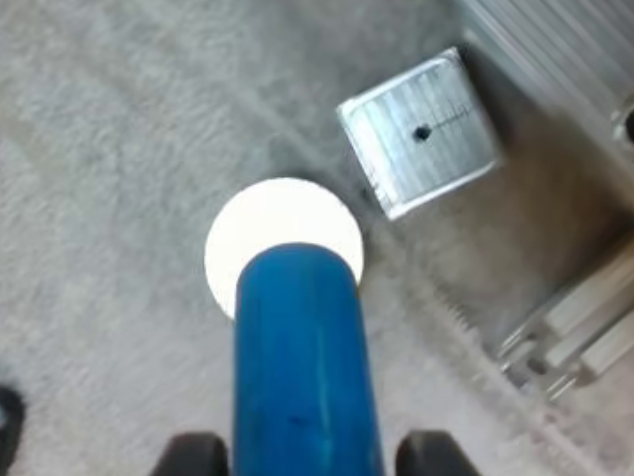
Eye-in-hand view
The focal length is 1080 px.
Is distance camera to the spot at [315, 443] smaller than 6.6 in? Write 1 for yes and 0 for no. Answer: 1
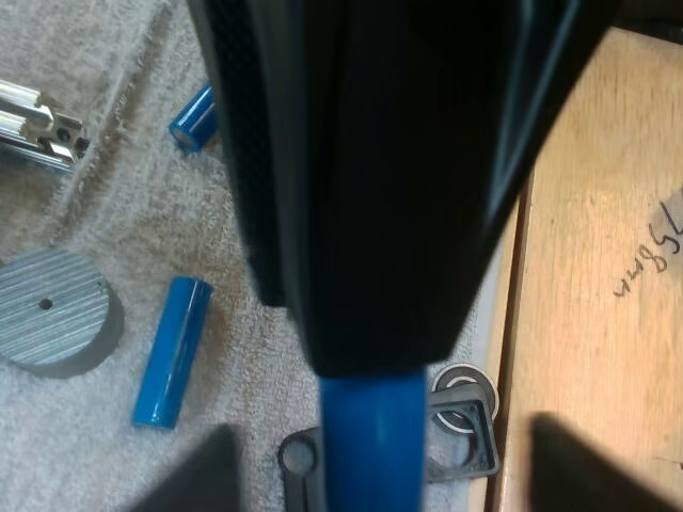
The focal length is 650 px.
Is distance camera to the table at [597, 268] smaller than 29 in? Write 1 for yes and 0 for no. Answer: 1
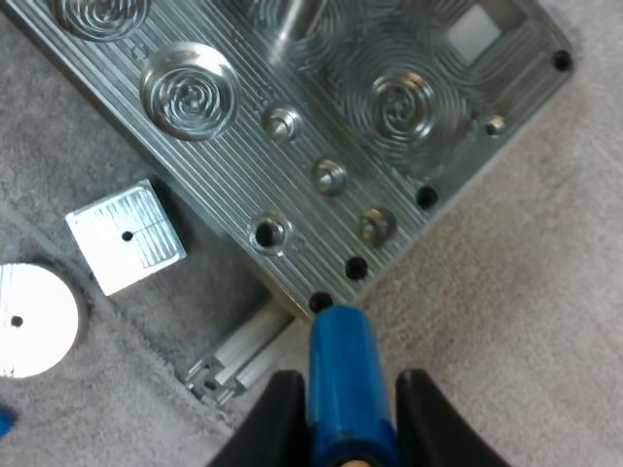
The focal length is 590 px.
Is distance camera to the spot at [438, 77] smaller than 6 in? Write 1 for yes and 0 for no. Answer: 0
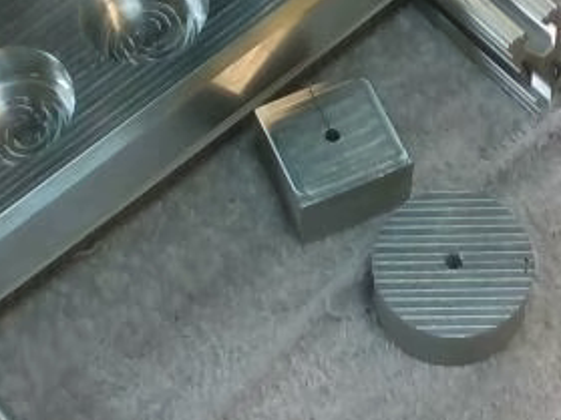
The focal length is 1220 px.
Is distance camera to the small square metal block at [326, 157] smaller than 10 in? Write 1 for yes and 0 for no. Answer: 0
